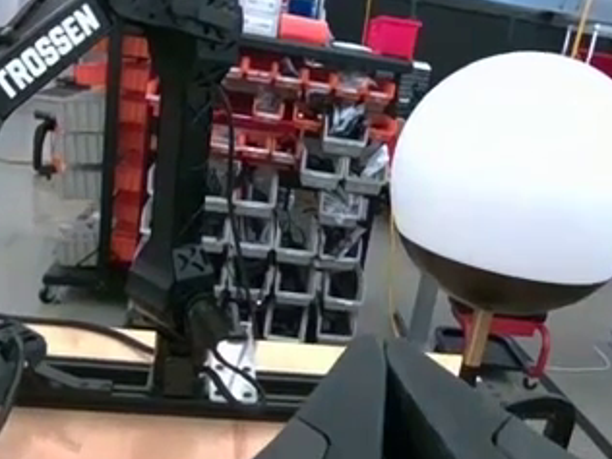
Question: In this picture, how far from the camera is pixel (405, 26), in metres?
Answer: 2.223

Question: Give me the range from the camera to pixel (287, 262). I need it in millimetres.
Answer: 2311

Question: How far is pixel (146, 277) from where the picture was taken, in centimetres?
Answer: 60.2

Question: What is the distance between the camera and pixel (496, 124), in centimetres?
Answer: 43.8

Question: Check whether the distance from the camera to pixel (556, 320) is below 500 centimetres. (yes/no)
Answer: yes

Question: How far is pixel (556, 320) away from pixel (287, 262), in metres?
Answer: 1.821

